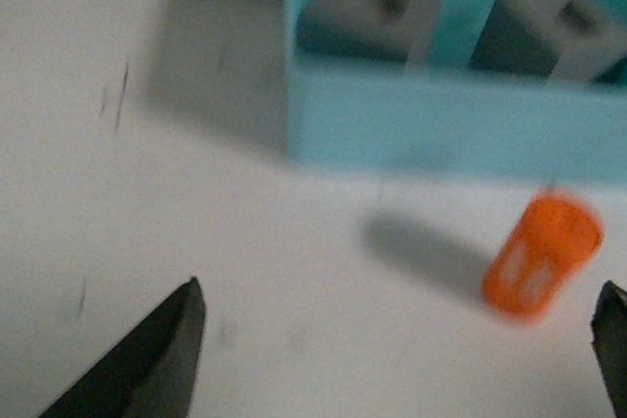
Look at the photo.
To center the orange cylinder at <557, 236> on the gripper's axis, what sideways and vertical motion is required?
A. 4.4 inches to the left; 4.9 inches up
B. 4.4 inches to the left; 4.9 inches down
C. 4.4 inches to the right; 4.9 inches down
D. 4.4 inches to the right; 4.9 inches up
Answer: C
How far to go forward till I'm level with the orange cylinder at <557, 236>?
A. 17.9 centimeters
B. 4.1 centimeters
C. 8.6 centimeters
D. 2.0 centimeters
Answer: A
